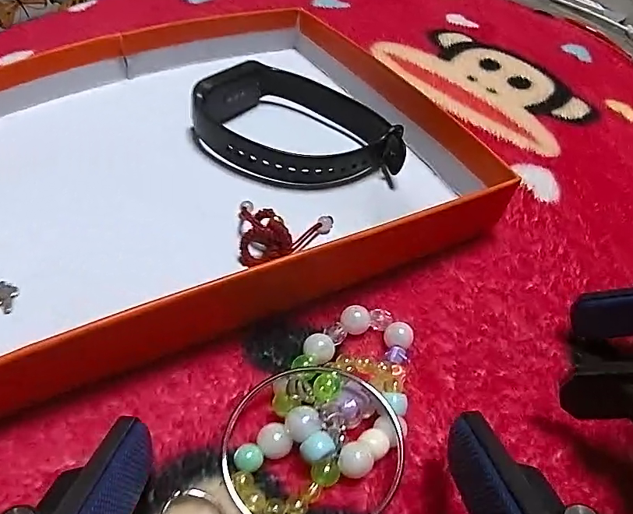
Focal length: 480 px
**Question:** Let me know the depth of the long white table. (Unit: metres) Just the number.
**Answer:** long white table not visible

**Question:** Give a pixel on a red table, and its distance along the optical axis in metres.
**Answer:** (571, 234), 0.209 m

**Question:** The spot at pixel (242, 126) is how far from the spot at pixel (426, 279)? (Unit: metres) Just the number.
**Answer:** 0.119

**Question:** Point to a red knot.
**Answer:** (266, 242)

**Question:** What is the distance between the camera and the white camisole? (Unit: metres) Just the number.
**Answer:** white camisole not found

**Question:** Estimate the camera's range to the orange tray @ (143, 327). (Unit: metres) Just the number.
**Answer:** 0.124

